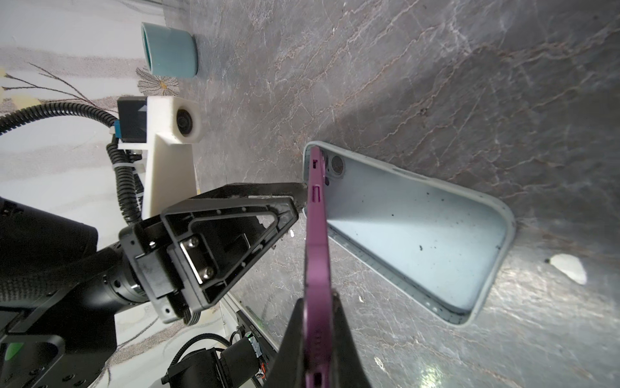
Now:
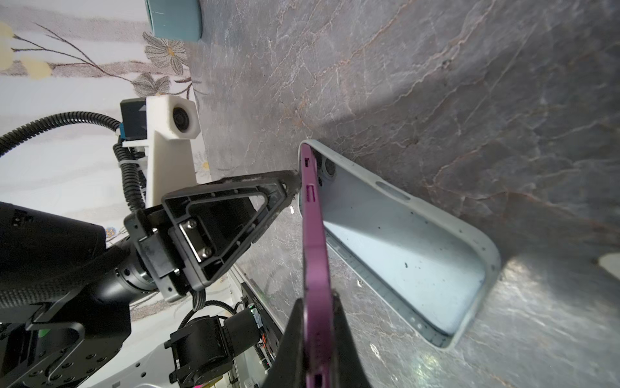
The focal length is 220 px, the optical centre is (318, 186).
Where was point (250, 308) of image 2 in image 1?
[248, 337]
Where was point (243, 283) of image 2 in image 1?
[239, 311]
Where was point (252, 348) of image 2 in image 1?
[250, 380]
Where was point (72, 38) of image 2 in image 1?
[66, 75]
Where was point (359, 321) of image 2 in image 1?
[363, 335]
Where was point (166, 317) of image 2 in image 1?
[154, 356]
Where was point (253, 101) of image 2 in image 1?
[252, 133]
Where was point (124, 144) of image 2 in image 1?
moved
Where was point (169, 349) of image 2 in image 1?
[166, 384]
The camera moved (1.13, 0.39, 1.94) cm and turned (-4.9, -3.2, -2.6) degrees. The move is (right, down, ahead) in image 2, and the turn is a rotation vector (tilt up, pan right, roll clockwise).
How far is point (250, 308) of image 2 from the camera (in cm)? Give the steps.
Match in image 1: (248, 337)
Lens distortion: small, but non-square pixels can throw off triangulation
Estimated depth ≈ 43.8 cm
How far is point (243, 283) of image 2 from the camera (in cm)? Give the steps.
Match in image 1: (239, 311)
Lens distortion: small, but non-square pixels can throw off triangulation
Estimated depth ≈ 50.9 cm
